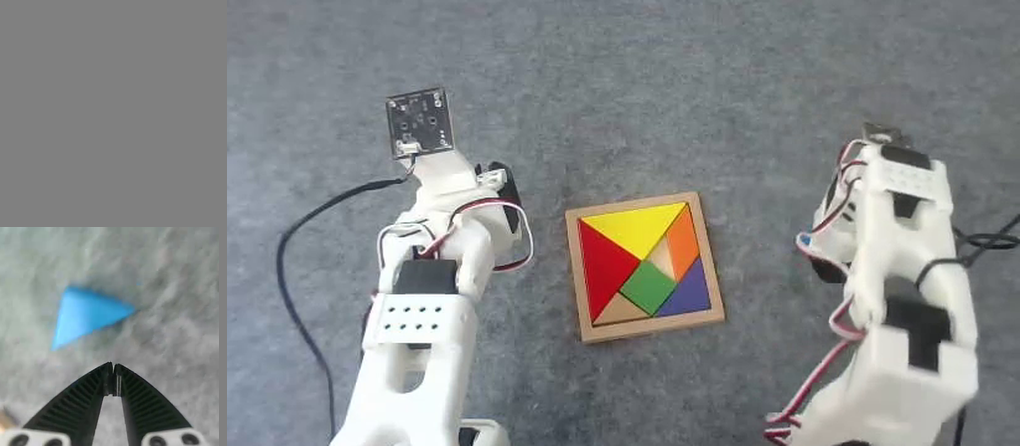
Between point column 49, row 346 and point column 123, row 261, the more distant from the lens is point column 49, row 346.
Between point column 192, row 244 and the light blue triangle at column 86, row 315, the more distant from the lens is the light blue triangle at column 86, row 315.
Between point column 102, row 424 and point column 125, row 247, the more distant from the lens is point column 102, row 424.
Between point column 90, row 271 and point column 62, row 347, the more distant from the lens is point column 62, row 347.
